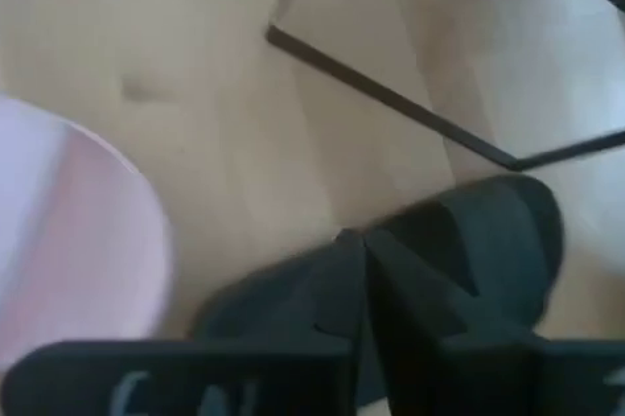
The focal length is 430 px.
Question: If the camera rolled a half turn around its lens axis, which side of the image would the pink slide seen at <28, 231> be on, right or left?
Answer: right

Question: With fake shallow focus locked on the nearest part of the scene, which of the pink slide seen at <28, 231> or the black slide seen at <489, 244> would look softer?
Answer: the black slide

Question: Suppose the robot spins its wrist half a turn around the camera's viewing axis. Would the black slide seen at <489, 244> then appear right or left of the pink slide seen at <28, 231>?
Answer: left

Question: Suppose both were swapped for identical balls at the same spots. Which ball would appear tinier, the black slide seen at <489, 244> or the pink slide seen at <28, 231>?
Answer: the black slide

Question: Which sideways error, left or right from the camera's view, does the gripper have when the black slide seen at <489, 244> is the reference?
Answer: left

